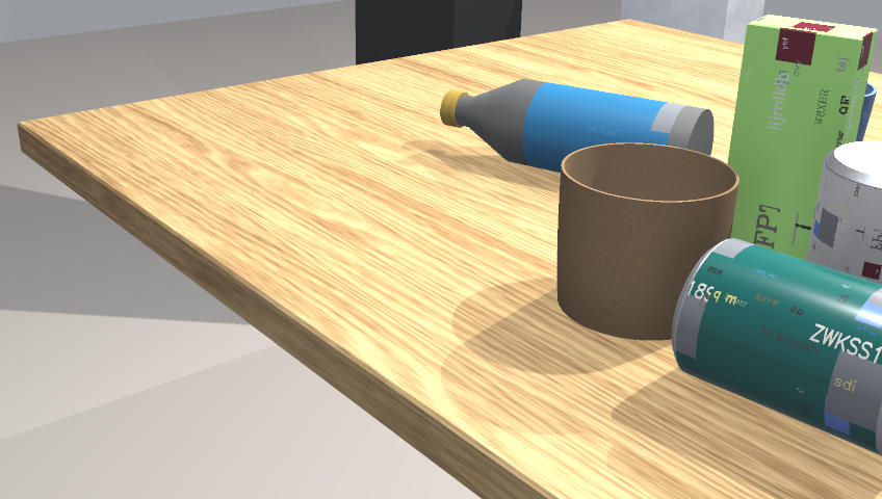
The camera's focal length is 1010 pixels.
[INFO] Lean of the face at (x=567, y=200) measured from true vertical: 1°
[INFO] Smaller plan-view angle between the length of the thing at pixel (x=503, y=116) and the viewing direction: 59°
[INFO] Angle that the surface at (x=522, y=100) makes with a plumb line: 47°
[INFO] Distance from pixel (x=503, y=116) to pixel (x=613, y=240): 274mm
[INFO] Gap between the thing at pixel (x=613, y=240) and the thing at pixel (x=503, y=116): 77mm
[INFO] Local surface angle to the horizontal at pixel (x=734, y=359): 86°
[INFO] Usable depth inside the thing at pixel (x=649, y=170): 76mm
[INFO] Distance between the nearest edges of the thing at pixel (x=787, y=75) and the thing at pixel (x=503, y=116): 81mm
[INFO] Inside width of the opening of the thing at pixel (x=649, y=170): 96mm
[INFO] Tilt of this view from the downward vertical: 66°
